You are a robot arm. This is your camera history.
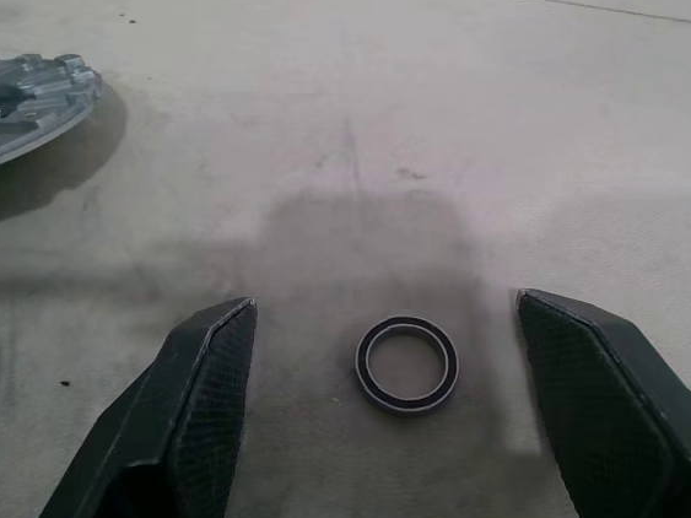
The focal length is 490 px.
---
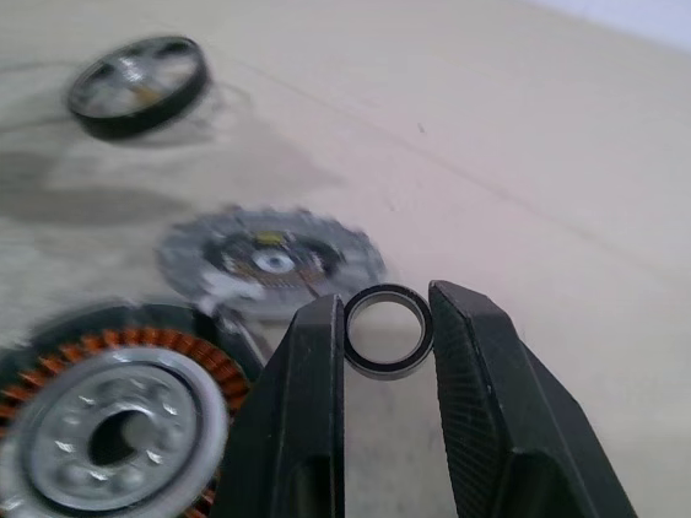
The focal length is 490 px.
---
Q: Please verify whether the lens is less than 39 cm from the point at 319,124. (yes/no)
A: Yes.
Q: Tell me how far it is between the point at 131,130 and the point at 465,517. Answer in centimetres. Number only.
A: 25.5
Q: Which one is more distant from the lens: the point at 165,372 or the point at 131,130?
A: point at 131,130
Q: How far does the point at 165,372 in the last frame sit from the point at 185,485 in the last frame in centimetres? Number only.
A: 3.6
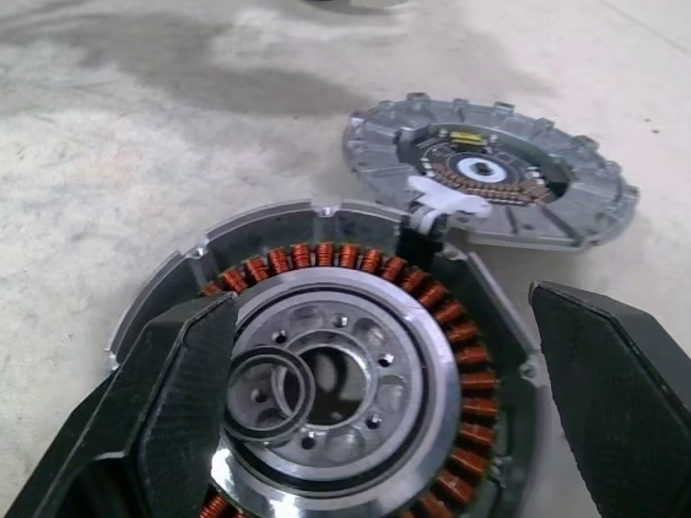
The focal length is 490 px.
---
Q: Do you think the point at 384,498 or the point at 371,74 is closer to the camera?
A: point at 384,498
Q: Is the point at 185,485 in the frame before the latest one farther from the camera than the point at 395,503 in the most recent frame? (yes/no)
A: Yes.
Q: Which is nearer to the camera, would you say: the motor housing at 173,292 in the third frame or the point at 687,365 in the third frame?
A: point at 687,365 in the third frame
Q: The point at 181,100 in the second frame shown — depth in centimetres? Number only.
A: 26.9
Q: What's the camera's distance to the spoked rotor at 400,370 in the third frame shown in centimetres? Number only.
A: 10.7
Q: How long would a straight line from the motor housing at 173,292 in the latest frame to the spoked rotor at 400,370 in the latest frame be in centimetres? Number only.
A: 5.7
